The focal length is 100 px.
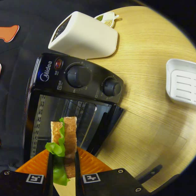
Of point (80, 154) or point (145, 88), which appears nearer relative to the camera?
point (80, 154)

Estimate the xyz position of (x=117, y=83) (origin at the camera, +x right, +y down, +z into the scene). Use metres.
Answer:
(0.034, -0.028, 0.172)

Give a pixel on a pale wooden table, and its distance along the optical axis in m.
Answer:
(149,121), 0.178 m

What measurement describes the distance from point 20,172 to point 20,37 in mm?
680

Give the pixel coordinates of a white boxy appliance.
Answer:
[86,36]

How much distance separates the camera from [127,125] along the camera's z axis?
0.696ft

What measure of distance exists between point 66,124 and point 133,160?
0.167 meters

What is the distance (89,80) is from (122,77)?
0.143m

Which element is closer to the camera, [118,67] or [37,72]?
[37,72]

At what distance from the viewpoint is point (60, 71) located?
0.395 feet

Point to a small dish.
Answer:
(107, 19)

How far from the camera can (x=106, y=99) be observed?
7.44 inches

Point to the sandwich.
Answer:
(66,140)

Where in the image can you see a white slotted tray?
(189, 83)

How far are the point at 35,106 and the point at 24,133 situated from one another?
5.2 centimetres

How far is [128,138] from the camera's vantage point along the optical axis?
0.656ft

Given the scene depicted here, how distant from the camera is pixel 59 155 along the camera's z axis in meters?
0.099

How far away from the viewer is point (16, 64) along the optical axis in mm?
402

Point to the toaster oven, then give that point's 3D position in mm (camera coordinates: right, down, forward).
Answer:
[74, 93], at (-32, -8, 139)

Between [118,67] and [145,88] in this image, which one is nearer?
[145,88]

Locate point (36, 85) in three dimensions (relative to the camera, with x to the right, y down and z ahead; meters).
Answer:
(-0.070, -0.019, 0.104)

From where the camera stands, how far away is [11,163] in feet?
1.614

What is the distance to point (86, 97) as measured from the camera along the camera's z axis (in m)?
0.159
